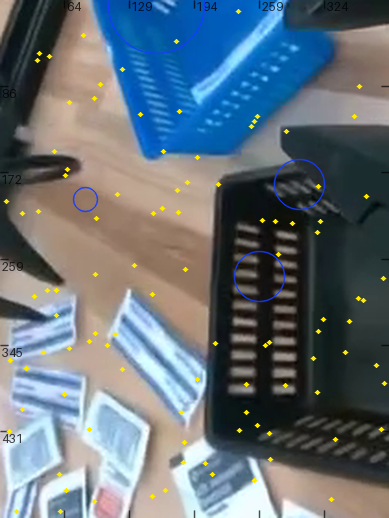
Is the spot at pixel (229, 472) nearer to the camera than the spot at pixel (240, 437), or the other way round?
the spot at pixel (240, 437)
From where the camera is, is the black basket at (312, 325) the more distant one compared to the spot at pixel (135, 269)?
nope
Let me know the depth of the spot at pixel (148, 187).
39.4 centimetres
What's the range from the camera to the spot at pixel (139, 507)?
36.3 centimetres
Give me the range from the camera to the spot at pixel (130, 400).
38.0 centimetres
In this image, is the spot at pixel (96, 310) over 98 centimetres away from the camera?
nope
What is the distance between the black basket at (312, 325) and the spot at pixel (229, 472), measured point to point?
8.5 centimetres
